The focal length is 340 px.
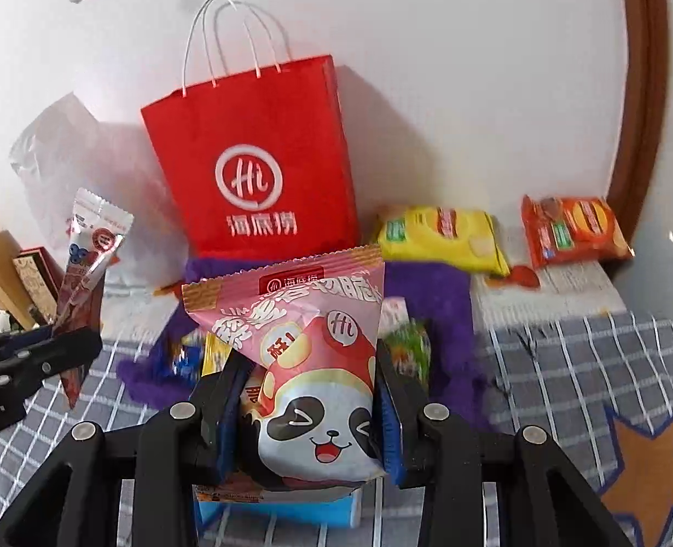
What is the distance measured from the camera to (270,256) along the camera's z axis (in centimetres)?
44.5

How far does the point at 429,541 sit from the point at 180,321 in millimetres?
391

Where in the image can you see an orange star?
(648,475)

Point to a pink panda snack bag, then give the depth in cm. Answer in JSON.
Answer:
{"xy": [308, 371], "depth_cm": 8.6}

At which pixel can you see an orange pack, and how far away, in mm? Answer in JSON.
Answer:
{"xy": [571, 229], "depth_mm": 408}

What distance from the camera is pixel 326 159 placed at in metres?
0.35

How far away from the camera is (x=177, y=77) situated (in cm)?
37.4

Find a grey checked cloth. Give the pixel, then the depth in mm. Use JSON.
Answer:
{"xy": [576, 381], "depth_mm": 273}

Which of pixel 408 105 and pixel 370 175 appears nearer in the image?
pixel 408 105

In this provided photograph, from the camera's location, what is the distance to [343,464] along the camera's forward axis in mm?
77

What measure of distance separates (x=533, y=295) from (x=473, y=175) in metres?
0.20

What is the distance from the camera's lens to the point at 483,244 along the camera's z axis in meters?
0.42

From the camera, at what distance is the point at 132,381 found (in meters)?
0.29

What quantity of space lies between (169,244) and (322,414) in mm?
449

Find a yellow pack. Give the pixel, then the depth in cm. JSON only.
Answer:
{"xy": [445, 239], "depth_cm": 42.8}

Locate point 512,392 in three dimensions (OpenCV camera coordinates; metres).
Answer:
(0.172, 0.116, 0.281)

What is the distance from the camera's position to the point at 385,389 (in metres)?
0.09

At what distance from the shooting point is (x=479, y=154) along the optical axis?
1.433 ft

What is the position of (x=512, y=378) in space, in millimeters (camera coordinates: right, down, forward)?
(177, 105, 293)

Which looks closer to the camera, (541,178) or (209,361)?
(209,361)

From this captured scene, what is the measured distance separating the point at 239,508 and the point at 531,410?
27.6 cm
